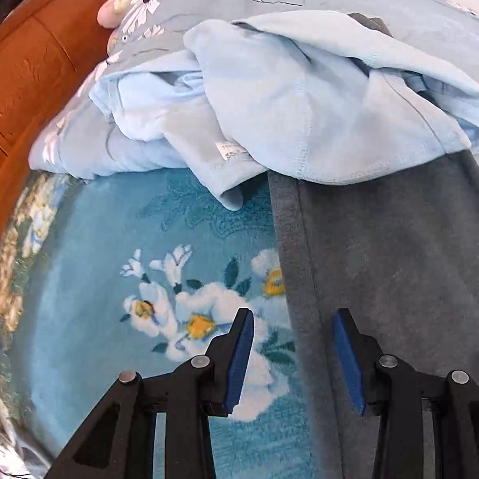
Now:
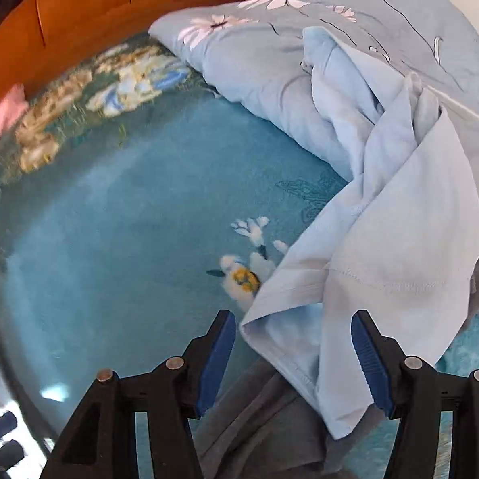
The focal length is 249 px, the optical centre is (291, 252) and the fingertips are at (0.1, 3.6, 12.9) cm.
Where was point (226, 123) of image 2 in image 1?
[97, 197]
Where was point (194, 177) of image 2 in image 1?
[92, 255]
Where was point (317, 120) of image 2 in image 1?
[134, 144]
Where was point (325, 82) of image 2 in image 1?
[126, 111]
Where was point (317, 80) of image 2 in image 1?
[120, 117]
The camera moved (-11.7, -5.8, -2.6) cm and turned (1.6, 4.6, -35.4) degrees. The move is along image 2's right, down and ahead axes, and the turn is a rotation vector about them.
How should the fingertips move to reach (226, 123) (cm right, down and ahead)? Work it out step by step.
Match in image 1: (97, 197)
Lens distortion: too large to triangulate
Depth ≈ 27.0 cm
Right of the camera ≈ -8.0 cm
Down from the camera ≈ -15.9 cm
Offset = (right, down, depth) − fingertips = (-8.0, -15.9, 27.0) − (0.1, 3.6, 12.9) = (-8.1, -19.5, 14.1) cm
Between the fingers? no
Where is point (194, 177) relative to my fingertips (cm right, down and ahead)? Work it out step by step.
Match in image 1: (92, 255)
Lens distortion: too large to triangulate
Depth ≈ 23.4 cm
Right of the camera ≈ -10.0 cm
Down from the camera ≈ -7.7 cm
Offset = (right, down, depth) − fingertips = (-10.0, -7.7, 23.4) − (0.1, 3.6, 12.9) = (-10.1, -11.3, 10.5) cm
Between the fingers? no
